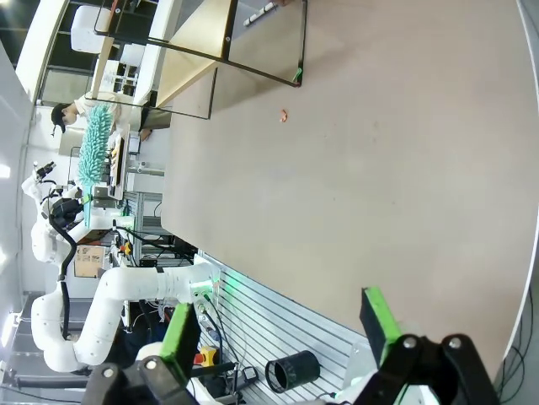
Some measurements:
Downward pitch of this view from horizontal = 36 degrees
